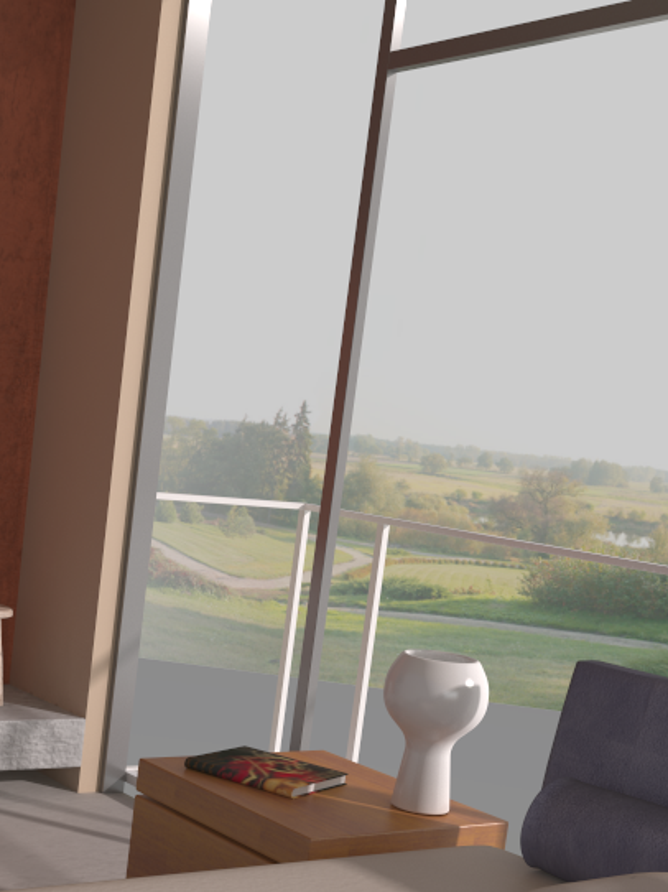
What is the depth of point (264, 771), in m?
3.329
